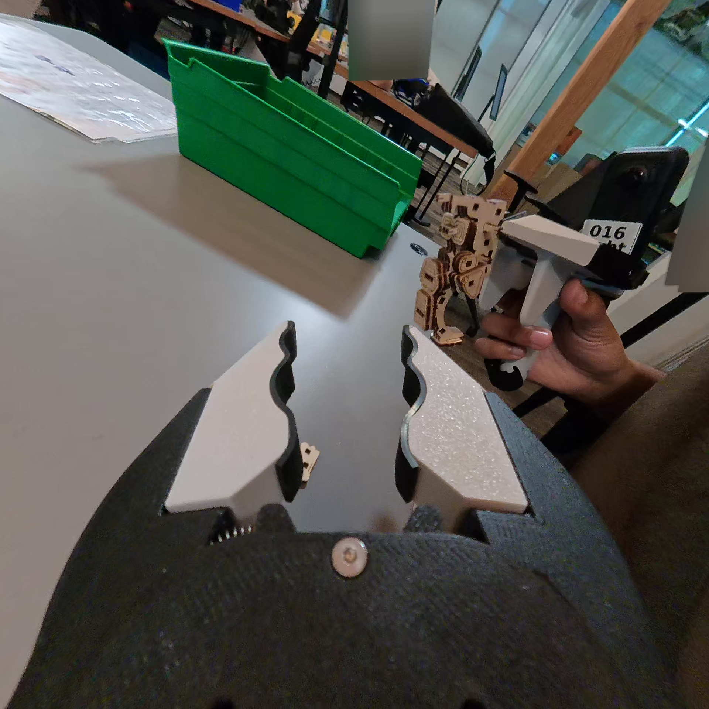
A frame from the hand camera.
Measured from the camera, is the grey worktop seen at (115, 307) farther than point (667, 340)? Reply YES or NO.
NO

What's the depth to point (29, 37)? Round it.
41 cm

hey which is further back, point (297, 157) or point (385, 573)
Point (297, 157)

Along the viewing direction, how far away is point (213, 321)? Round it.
23 cm

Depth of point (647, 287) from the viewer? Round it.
223 cm

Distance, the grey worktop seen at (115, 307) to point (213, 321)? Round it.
6 cm

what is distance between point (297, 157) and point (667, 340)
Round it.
301 cm

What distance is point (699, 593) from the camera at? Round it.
14 cm

